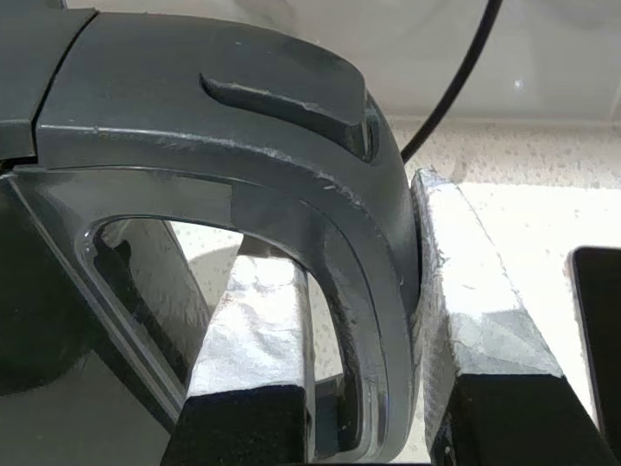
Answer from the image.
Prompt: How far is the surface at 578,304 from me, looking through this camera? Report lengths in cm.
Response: 31.9

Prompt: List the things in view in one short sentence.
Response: In view are a dark grey appliance with a handle, two silver-tipped gripper fingers, a black cable, a speckled pale counter and part of a flat black object.

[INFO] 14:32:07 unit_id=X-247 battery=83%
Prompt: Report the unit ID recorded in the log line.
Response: The unit ID is X-247.

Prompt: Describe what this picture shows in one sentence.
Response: A gripper with silver-wrapped fingertips is positioned around the curved dark grey handle of an appliance on a sunlit, speckled pale counter.

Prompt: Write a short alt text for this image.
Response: Gripper fingers around a dark grey appliance handle

